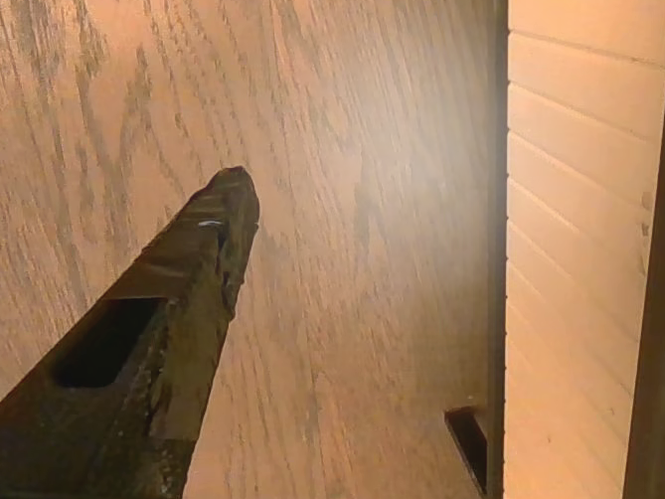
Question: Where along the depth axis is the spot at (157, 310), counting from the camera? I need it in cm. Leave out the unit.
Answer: 8.8

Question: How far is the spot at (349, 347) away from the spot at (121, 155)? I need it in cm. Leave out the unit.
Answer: 18.6

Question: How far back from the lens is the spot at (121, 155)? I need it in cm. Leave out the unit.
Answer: 37.3

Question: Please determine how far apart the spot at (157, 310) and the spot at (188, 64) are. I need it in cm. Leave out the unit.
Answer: 29.6

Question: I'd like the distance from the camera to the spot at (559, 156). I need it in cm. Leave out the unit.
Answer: 22.6

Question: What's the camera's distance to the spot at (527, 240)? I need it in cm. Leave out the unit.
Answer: 27.0

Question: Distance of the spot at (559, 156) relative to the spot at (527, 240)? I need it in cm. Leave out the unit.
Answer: 5.3

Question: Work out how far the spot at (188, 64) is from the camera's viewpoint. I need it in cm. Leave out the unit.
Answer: 35.9

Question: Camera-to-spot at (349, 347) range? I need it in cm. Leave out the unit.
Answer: 44.1

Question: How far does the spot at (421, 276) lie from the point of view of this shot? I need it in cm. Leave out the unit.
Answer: 43.0

